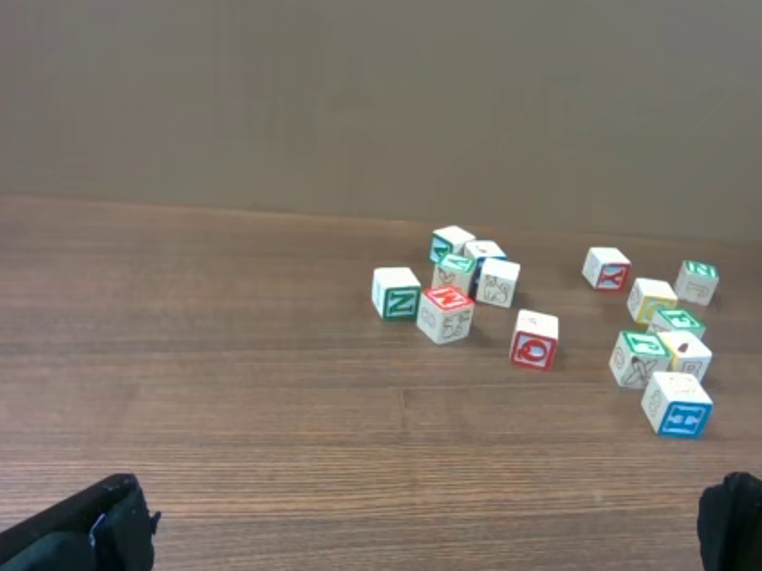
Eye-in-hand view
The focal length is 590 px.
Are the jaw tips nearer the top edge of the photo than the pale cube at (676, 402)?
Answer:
No.
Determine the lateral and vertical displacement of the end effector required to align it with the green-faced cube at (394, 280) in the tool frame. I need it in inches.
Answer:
Move 1.2 inches to the left and 4.5 inches down.
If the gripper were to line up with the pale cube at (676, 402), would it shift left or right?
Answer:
The pale cube at (676, 402)? right.
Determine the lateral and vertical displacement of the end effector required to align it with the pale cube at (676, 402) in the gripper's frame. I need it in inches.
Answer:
To center the pale cube at (676, 402) on the tool axis, the gripper moves 6.0 inches to the right and 5.8 inches down.
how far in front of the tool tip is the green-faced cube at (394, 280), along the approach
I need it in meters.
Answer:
About 0.339 meters along the axis.
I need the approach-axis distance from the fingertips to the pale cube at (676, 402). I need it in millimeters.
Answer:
Close to 231 millimeters.
